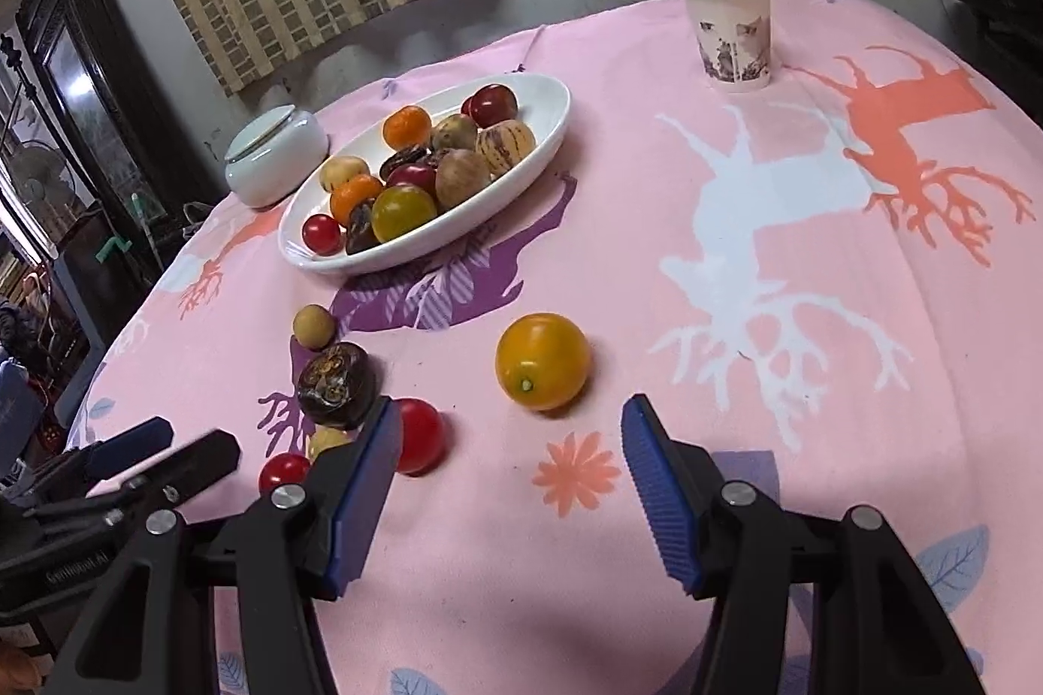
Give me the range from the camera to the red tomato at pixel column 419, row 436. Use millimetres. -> 176 mm
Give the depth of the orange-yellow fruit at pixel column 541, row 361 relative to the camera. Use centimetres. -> 16.6 cm
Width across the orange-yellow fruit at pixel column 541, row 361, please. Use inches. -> 1.5 in
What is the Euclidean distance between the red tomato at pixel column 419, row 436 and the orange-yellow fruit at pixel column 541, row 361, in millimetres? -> 59 mm
